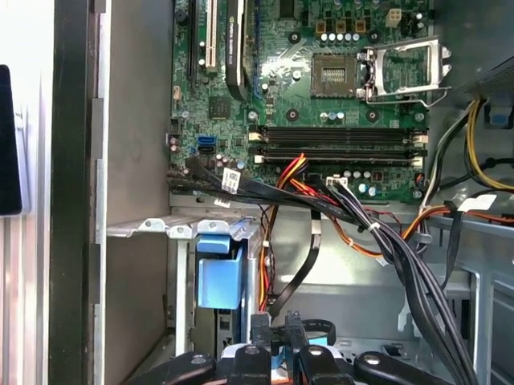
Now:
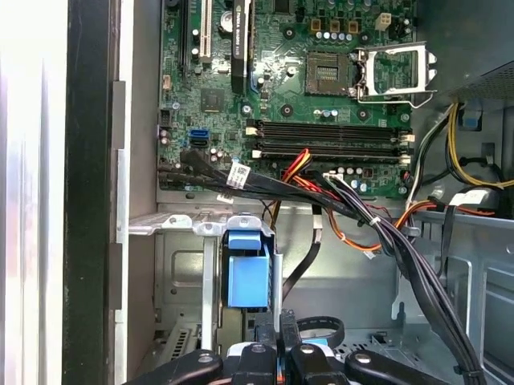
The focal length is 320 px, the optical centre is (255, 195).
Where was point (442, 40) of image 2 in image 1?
[460, 32]
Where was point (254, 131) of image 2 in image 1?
[257, 137]
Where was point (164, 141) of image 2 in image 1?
[173, 148]
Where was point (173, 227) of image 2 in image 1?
[149, 230]
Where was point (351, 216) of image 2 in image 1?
[350, 221]
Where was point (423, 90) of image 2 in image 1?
[436, 87]
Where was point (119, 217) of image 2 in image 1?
[98, 220]
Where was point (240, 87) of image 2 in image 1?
[238, 94]
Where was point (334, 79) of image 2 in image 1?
[341, 81]
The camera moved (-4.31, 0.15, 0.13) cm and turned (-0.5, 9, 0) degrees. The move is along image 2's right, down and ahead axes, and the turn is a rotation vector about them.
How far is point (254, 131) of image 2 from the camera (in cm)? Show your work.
Match in image 1: (257, 137)
Lens distortion: small
Corrected for the turn = (257, 137) rotated by (0.5, -9, 0) degrees = (206, 133)
Shift in x = 206 - 254 = -48 px
Pixels from centre = 206 - 255 = -49 px
Depth = (focal length * move right - pixels from centre * move ahead) / shift = (320 * (-4.31) - (-49) * 0.13) / (-48) = (-1379.2 - (-6.37)) / (-48) = -1372.83 / (-48) = 28.6 cm
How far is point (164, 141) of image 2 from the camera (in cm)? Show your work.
Match in image 1: (173, 148)
Lens distortion: small
Corrected for the turn = (173, 148) rotated by (0.5, -9, 0) degrees = (117, 142)
Shift in x = 117 - 164 = -47 px
Pixels from centre = 117 - 255 = -138 px
Depth = (focal length * move right - pixels from centre * move ahead) / shift = (320 * (-4.31) - (-138) * 0.13) / (-47) = (-1379.2 - (-17.94)) / (-47) = -1361.26 / (-47) = 29.0 cm
